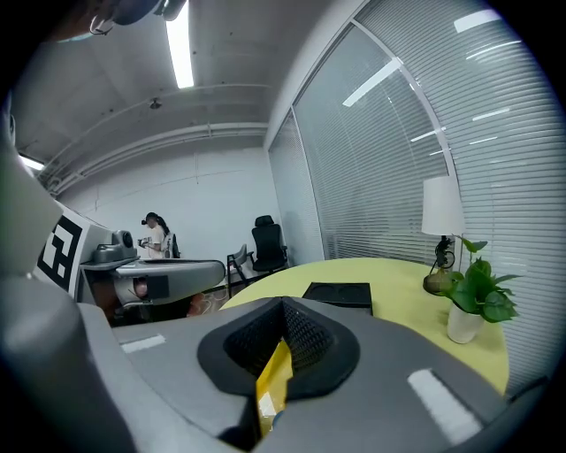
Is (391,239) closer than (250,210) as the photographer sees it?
Yes

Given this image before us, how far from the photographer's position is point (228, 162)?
2.247 m

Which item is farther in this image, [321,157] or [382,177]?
[321,157]

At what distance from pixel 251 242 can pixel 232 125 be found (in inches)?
79.91

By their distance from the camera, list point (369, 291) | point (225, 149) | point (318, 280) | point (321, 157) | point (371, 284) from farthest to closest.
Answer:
point (225, 149) → point (321, 157) → point (318, 280) → point (371, 284) → point (369, 291)

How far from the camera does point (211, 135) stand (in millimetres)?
1806

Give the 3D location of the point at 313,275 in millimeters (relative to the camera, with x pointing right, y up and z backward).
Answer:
(162, -258, -689)

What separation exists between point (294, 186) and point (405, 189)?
49.30 inches

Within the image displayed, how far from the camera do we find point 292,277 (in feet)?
2.373

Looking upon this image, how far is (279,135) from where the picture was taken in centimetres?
172.9

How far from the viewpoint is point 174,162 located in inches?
76.05

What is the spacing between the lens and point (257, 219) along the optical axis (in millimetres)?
2319

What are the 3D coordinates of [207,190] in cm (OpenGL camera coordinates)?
(-134.7, 65.7, -213.5)

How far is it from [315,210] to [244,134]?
6.306 ft

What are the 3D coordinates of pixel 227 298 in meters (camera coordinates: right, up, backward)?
(-0.866, -1.100, -1.846)

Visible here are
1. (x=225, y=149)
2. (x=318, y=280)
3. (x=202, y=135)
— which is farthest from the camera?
(x=225, y=149)

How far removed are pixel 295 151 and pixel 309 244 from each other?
3.664 ft

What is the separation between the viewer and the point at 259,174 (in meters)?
2.406

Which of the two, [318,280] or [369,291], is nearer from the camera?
[369,291]

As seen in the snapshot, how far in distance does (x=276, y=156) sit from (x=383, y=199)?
70.39 inches

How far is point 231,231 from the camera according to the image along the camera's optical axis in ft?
7.392

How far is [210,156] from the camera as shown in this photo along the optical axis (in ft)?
7.047

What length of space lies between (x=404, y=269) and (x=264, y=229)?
2019 millimetres
